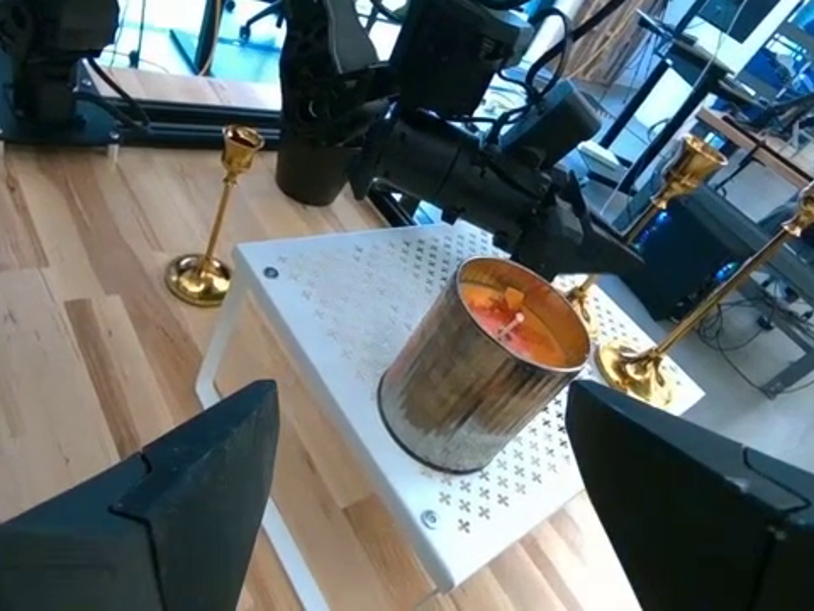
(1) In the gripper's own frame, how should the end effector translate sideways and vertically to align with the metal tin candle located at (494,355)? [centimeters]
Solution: 3.8 centimeters to the right, 4.9 centimeters down
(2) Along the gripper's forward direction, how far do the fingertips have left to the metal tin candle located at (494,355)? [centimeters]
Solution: 12.0 centimeters
